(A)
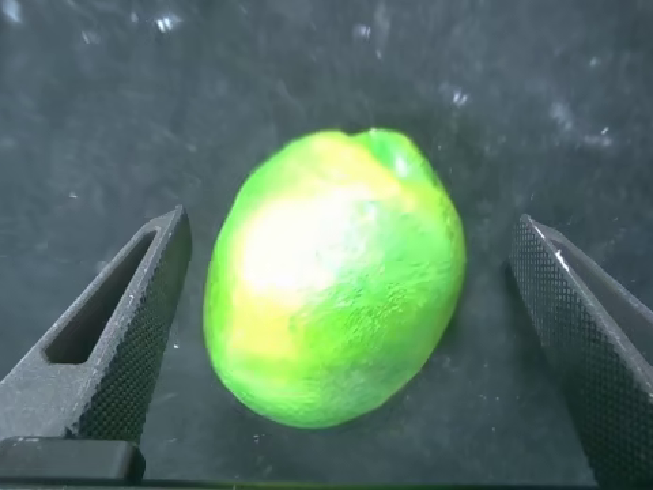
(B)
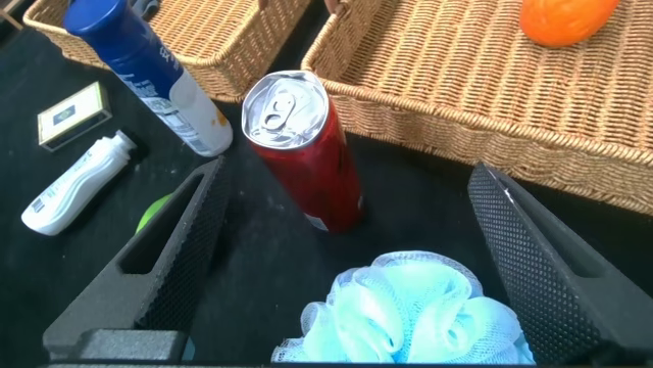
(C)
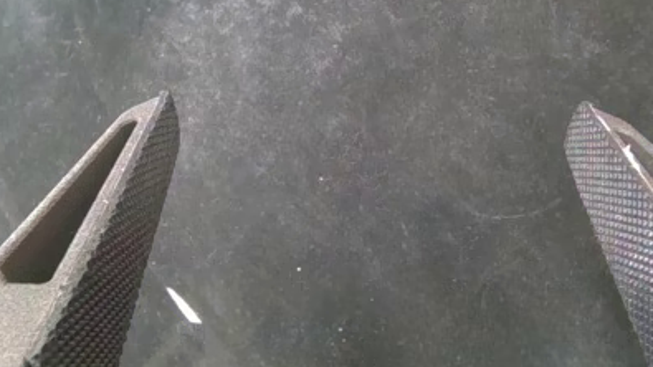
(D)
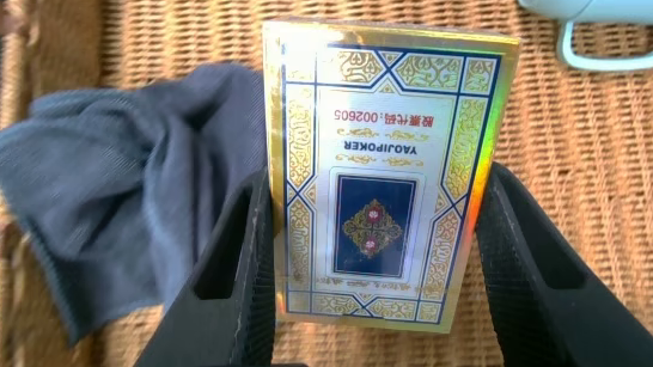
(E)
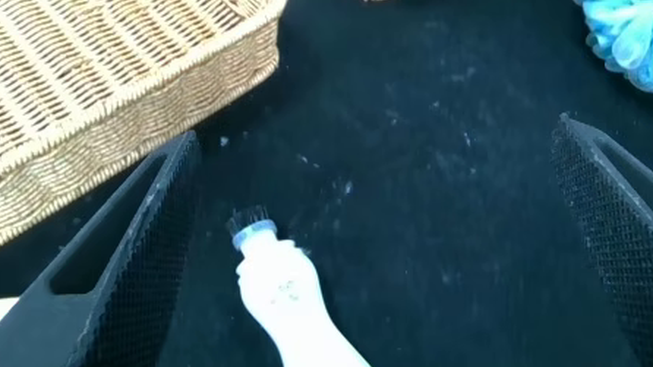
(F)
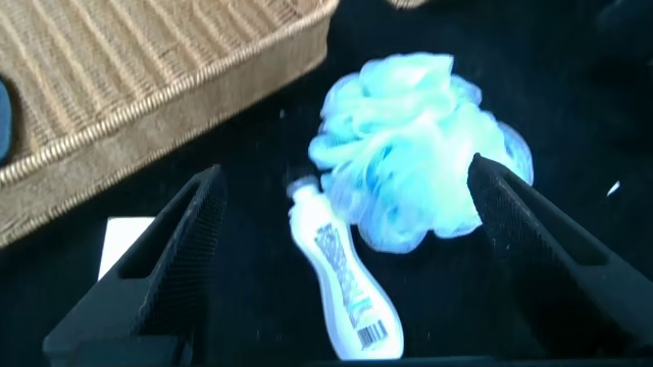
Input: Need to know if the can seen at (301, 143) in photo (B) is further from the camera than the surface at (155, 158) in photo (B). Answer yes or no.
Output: no
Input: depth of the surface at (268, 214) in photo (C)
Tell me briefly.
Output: 8.6 in, roughly.
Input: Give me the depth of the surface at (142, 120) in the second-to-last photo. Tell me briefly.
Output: Estimated at 11.1 in.
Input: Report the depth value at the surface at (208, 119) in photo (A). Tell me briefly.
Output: Roughly 5.6 in.
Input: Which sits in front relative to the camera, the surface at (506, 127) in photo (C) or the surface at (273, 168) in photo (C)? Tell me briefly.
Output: the surface at (506, 127) in photo (C)
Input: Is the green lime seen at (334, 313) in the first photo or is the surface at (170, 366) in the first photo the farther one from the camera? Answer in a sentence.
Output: The surface at (170, 366) in the first photo lies farther out.
